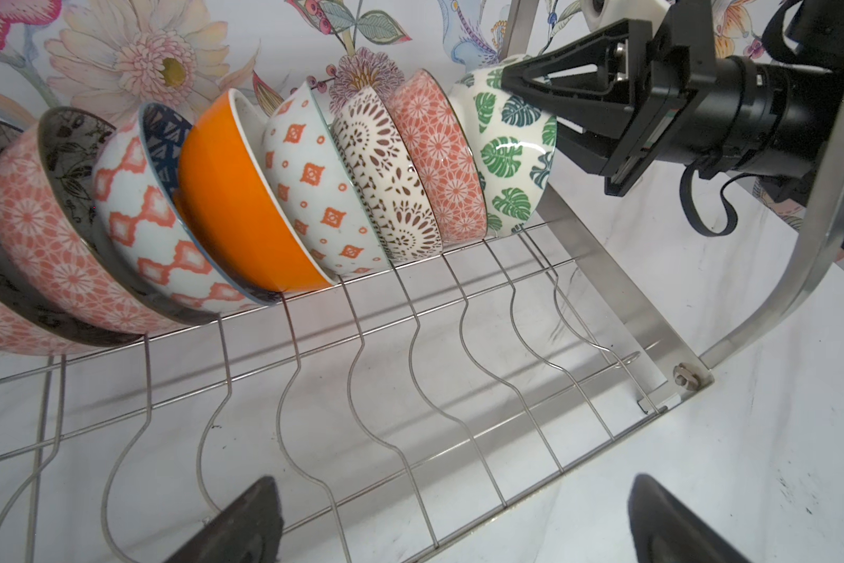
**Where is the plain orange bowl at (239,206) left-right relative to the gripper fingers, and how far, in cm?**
10.2 centimetres to the left to line up with the plain orange bowl at (239,206).

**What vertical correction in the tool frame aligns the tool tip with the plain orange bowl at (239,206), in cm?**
For the arm to point straight at the plain orange bowl at (239,206), its up/down shift in the gripper's frame is 4.7 centimetres up.

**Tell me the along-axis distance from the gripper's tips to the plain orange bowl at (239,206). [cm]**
10.6 centimetres from the fingertips.

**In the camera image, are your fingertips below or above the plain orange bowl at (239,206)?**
The fingertips appear below the plain orange bowl at (239,206) in the camera image.

